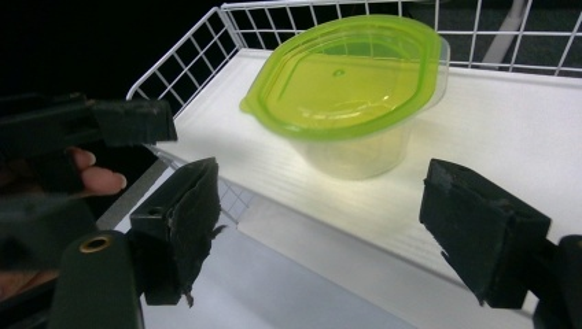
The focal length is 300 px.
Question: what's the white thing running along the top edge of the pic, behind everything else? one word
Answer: Grid

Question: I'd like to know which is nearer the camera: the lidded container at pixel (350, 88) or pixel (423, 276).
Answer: The lidded container at pixel (350, 88) sits closer.

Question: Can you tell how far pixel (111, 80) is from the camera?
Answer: It's about 52.9cm away.

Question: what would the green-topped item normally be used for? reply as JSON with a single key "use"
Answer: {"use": "storing food"}

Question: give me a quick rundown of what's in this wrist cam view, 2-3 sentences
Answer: A clear plastic container with a translucent green lid sits on a white surface with a white wire grid along its edges. Black gripper jaws with worn, torn-looking padding reach in from the left and right. Part of a person's hand is visible at the left edge, and the background is dark at the top left.

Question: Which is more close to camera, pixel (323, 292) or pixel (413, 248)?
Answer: Pixel (413, 248) is nearer.

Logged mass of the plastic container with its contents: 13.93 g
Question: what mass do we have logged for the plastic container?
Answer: The logged mass of the container with its contents is 13.93 g.

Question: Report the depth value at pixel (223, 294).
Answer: Its depth is about 38.9cm.

